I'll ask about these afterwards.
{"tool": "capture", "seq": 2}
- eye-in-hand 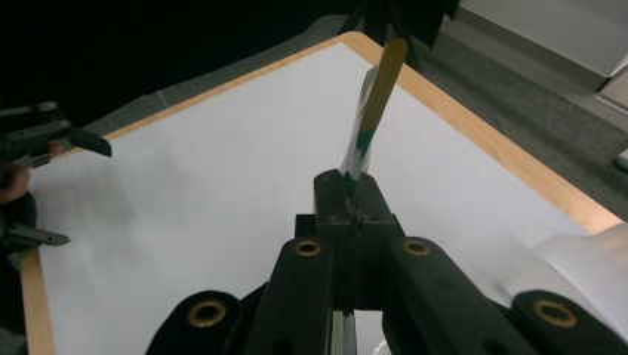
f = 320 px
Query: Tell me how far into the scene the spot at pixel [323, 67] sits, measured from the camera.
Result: About 51 cm from the camera.
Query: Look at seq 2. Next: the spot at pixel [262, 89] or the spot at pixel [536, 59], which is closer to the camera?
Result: The spot at pixel [262, 89] sits closer.
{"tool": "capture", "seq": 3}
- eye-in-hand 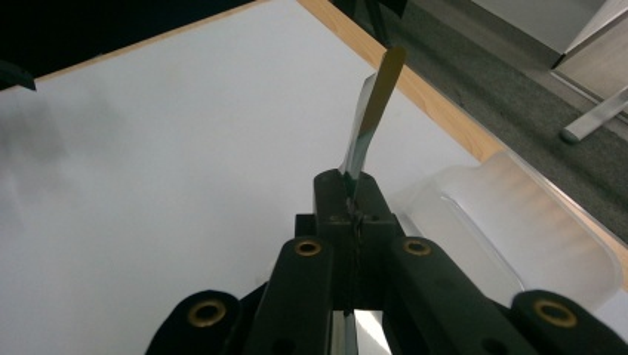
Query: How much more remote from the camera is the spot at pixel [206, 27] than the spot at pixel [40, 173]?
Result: Just about 13 cm.
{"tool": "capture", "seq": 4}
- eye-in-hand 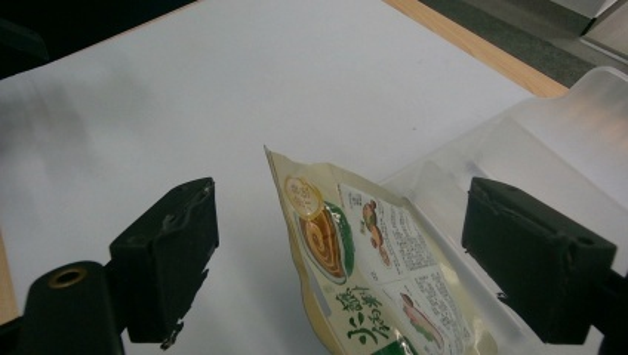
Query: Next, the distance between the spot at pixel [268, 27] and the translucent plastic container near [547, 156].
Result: roughly 35 cm
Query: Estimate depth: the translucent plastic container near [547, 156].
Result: That's 24 cm.
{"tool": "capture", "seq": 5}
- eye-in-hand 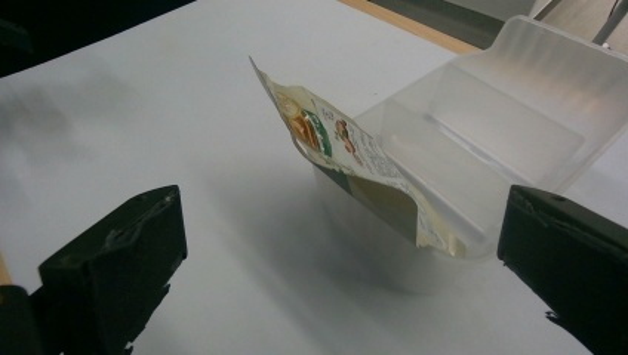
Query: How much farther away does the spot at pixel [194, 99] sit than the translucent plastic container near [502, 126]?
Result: The spot at pixel [194, 99] is 9 cm farther back.
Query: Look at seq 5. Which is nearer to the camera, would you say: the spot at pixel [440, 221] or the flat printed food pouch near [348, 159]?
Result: Going with the flat printed food pouch near [348, 159].
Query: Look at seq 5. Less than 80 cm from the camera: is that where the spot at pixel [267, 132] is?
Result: Yes
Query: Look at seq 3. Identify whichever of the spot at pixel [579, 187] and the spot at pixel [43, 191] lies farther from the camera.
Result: Looks like the spot at pixel [579, 187].
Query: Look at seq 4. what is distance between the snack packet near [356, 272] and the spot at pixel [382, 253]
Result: 3 cm
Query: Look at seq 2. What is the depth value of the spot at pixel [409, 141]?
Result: 42 cm, roughly.
